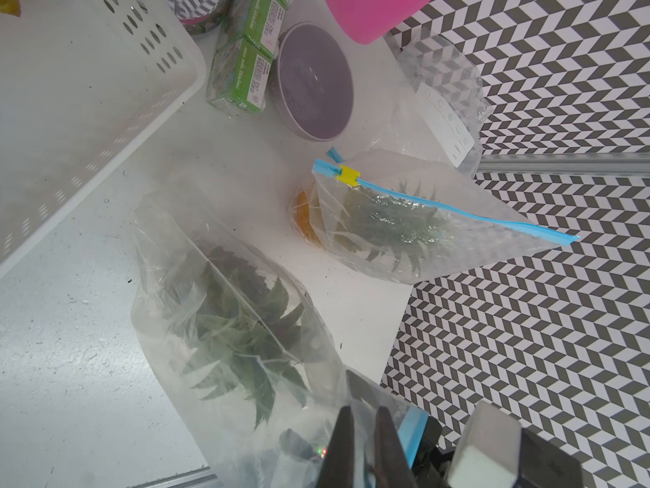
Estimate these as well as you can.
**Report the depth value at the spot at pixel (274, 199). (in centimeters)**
Looks like 40.3 cm.

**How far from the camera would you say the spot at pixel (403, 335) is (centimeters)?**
Looks like 77.4 cm.

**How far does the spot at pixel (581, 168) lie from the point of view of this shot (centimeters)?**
Close to 55.8 cm.

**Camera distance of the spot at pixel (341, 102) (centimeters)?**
Approximately 38.8 cm.

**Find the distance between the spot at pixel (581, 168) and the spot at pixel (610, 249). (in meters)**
My estimate is 0.174 m.

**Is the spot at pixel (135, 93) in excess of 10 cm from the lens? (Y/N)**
Y

